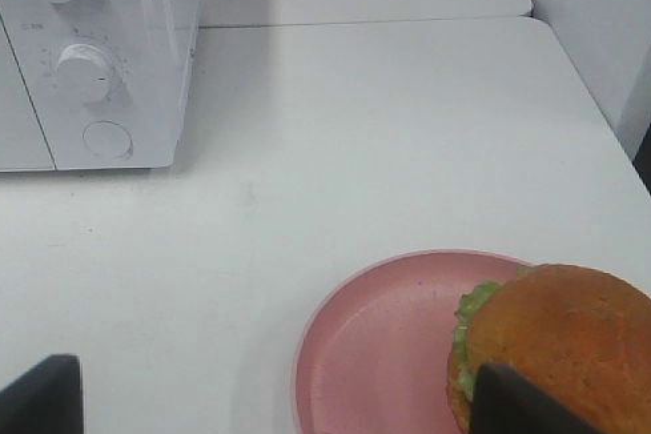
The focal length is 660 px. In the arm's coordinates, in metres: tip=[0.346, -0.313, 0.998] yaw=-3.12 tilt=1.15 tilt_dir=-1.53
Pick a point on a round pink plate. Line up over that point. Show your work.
Round pink plate: at (376, 404)
Going straight down, the gripper lands: below the image
Error right in the image: about 0.052 m
Error up in the image: about 0.140 m
Image right, in the arm's axes = (cos(yaw), sin(yaw)) = (cos(-3.12), sin(-3.12)) = (-1.000, -0.022)
Image up, in the arm's axes = (-sin(yaw), cos(yaw)) = (0.022, -1.000)
Move = error right * image right + error up * image up = 0.052 * (-1.000, -0.022) + 0.140 * (0.022, -1.000) = (-0.049, -0.141) m
Goal = tip + move = (0.346, -0.313) + (-0.049, -0.141) = (0.297, -0.454) m
Length of the move = sqrt((-0.049)^2 + (-0.141)^2) = 0.149 m
Already lined up (within 0.02 m)? 0.149 >= 0.02, so no
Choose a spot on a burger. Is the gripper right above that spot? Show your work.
Burger: at (582, 344)
Going straight down, the gripper lands: below the image
Error right in the image: about 0.133 m
Error up in the image: about 0.113 m
Image right, in the arm's axes = (cos(yaw), sin(yaw)) = (cos(-3.12), sin(-3.12)) = (-1.000, -0.022)
Image up, in the arm's axes = (-sin(yaw), cos(yaw)) = (0.022, -1.000)
Move = error right * image right + error up * image up = 0.133 * (-1.000, -0.022) + 0.113 * (0.022, -1.000) = (-0.131, -0.116) m
Goal = tip + move = (0.346, -0.313) + (-0.131, -0.116) = (0.215, -0.429) m
Length of the move = sqrt((-0.131)^2 + (-0.116)^2) = 0.175 m
Lined up (within 0.02 m)? 0.175 >= 0.02, so no
